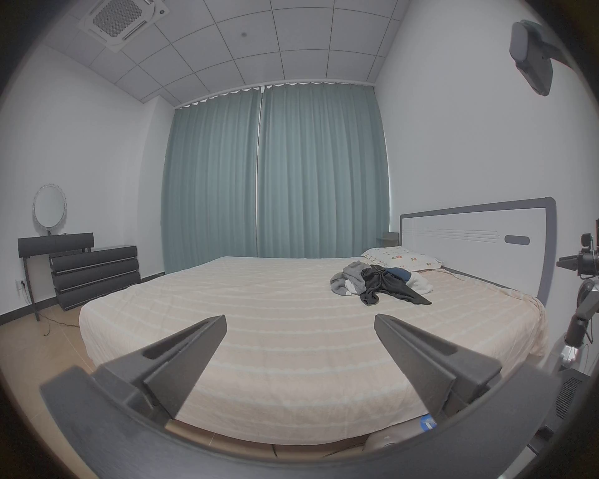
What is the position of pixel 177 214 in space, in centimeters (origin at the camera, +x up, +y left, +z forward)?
(37.2, 181.0, 205.6)

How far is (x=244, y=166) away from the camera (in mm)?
1938

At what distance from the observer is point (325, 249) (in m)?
1.958

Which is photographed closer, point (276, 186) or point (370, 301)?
point (370, 301)

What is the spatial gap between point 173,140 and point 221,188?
1388mm

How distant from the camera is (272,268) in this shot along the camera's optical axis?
4.003 feet

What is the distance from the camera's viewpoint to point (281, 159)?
1.906 meters

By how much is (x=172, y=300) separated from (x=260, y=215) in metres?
1.518

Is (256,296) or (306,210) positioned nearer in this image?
(256,296)

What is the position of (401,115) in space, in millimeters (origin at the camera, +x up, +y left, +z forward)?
(1360, -1130, 1304)

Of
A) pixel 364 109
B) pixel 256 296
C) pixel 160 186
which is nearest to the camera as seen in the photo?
pixel 256 296

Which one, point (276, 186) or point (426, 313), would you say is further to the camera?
point (276, 186)

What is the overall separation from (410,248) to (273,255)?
154.0cm

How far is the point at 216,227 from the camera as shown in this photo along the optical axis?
202.7cm

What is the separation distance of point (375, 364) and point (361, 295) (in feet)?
1.284

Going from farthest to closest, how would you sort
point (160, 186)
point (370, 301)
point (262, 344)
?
point (160, 186)
point (370, 301)
point (262, 344)

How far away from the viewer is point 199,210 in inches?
79.79

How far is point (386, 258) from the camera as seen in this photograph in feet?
3.776

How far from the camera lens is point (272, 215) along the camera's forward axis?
196.8cm

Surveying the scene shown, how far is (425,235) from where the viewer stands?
1154 mm

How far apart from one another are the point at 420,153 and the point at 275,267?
5.421 ft

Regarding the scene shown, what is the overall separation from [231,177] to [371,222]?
6.213 ft

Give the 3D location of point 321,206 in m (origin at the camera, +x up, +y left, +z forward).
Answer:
(0.396, -0.278, 1.928)
